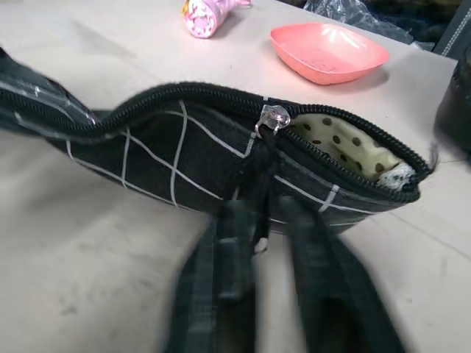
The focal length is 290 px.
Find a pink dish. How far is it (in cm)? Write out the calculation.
Location: (329, 54)
Endpoints: (277, 53), (388, 53)
Size in pixels = 388 - 277 = 111 px
True size ≈ 14.4 cm
Distance = focal length * true size / size in pixels = 290 * 14.4 / 111 = 37.6 cm
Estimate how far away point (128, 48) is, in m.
0.39
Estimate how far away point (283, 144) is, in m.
0.10
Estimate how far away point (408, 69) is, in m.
0.42
